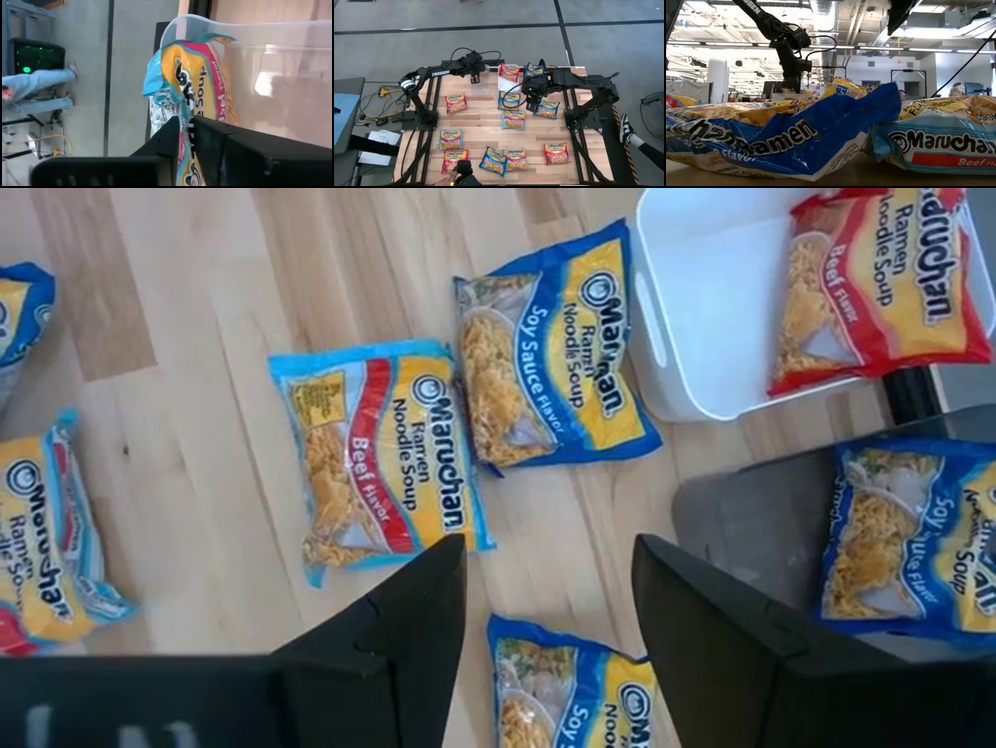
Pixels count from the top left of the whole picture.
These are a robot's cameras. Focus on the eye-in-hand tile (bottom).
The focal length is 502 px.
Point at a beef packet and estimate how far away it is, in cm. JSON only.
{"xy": [374, 454], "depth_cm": 30.1}
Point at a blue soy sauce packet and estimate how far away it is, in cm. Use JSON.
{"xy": [543, 359], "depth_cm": 30.0}
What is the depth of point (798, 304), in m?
0.334
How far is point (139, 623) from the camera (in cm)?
32.0
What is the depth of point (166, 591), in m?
0.322
